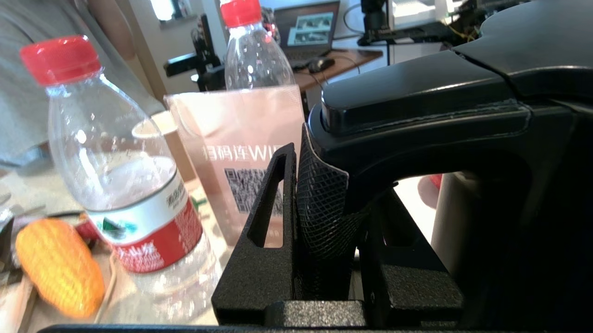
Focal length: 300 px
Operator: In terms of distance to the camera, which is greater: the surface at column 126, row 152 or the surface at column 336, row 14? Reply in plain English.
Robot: As for the surface at column 126, row 152 and the surface at column 336, row 14, the farther away is the surface at column 336, row 14.
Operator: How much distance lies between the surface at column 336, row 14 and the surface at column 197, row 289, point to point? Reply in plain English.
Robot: The distance from the surface at column 336, row 14 to the surface at column 197, row 289 is 1213 millimeters.
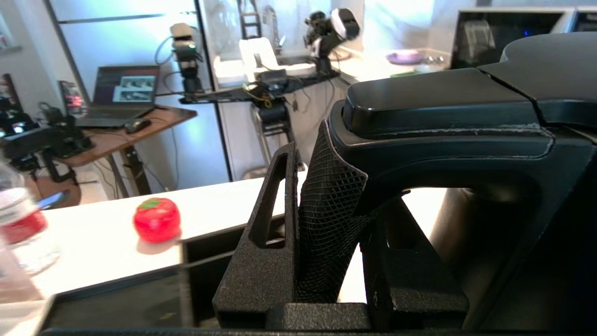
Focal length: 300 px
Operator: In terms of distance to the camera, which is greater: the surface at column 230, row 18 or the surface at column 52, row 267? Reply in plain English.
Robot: As for the surface at column 230, row 18 and the surface at column 52, row 267, the farther away is the surface at column 230, row 18.
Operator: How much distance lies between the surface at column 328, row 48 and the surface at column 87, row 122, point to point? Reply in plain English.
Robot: The distance from the surface at column 328, row 48 to the surface at column 87, row 122 is 1047 millimeters.
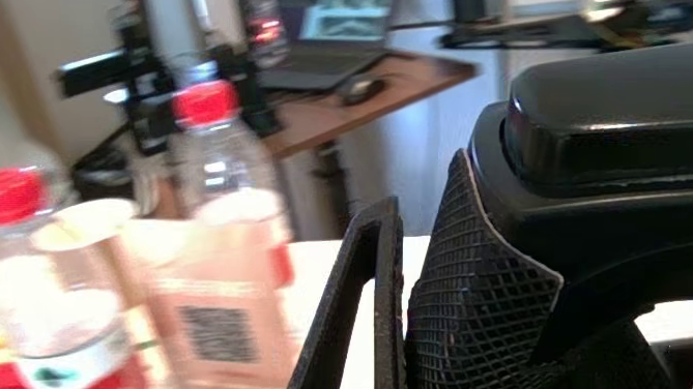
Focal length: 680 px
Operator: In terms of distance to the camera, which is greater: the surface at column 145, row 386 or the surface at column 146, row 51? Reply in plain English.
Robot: As for the surface at column 145, row 386 and the surface at column 146, row 51, the farther away is the surface at column 146, row 51.
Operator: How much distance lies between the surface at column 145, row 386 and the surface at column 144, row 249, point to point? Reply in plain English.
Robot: The distance from the surface at column 145, row 386 to the surface at column 144, row 249 is 84 millimeters.
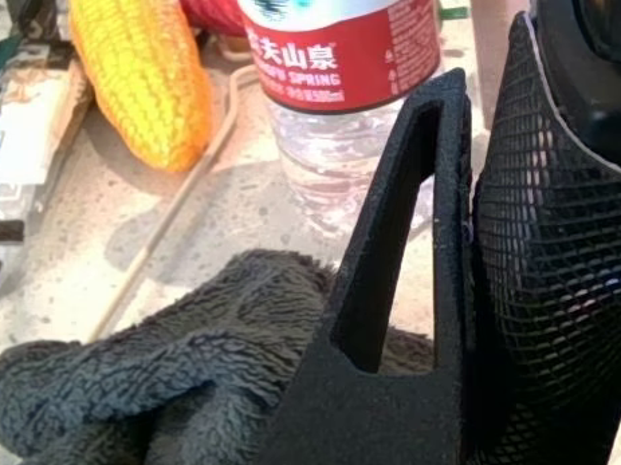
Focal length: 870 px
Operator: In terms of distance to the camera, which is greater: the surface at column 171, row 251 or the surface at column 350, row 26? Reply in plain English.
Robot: As for the surface at column 171, row 251 and the surface at column 350, row 26, the farther away is the surface at column 171, row 251.
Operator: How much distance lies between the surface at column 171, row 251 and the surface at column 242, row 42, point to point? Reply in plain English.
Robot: The distance from the surface at column 171, row 251 to the surface at column 242, row 42 is 134 millimeters.
